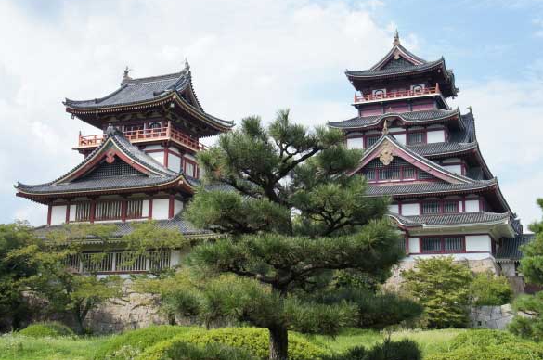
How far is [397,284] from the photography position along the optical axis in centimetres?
3097

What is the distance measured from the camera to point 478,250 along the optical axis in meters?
33.6

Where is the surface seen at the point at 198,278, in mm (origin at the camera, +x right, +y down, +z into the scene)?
(-1197, 1615, 10141)

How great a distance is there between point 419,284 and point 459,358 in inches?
507

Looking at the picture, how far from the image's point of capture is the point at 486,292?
2871cm

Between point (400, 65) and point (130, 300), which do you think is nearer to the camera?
point (130, 300)

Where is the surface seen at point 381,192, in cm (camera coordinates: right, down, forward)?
(643, 74, 3632)

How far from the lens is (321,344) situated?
17.6m

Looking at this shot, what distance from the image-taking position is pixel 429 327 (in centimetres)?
2637

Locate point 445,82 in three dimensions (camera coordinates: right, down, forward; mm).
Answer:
(12512, -7059, 44600)

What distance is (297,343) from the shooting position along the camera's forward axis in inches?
549

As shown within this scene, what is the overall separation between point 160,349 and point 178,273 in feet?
45.3

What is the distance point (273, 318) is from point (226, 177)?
2.79m

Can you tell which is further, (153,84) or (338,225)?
(153,84)

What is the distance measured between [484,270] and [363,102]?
16.5m

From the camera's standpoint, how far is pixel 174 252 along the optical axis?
30.9 metres

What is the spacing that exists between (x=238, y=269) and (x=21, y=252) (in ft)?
67.2

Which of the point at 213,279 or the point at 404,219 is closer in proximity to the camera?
the point at 213,279

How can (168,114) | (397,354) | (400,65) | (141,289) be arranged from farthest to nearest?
(400,65), (168,114), (141,289), (397,354)

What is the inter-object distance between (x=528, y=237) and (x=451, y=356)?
2627cm

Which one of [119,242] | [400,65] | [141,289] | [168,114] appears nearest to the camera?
[141,289]

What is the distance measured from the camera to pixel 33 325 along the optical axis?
84.0 ft

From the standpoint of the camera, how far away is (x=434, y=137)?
41.4 metres
